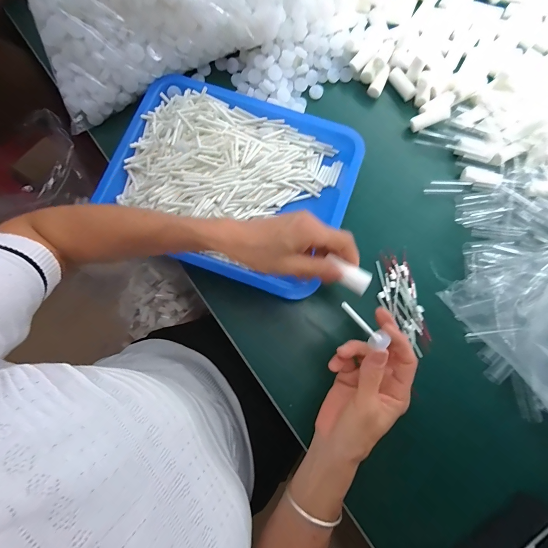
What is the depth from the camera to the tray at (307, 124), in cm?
41.3
